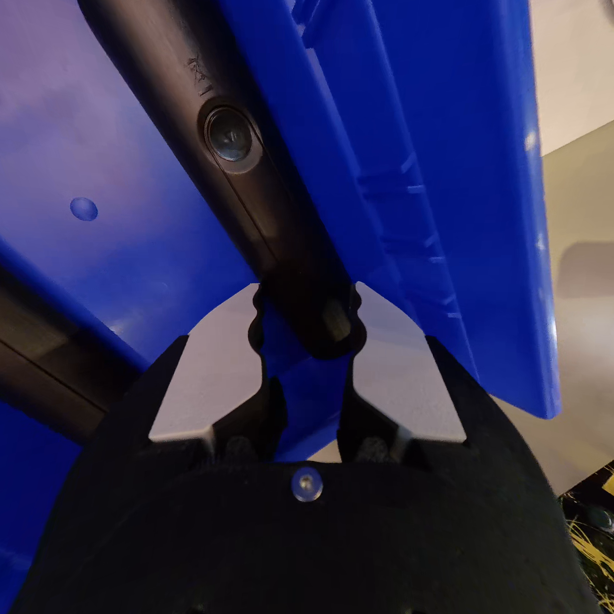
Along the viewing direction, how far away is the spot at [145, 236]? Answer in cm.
That's 12.2 cm.
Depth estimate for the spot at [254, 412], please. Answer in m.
Estimated at 0.070 m.
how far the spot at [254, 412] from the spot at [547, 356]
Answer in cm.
About 8.2 cm.
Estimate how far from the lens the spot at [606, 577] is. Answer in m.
Roughly 0.316 m from the viewpoint.
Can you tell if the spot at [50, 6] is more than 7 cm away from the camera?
Yep.
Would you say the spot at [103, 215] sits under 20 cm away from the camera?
Yep.
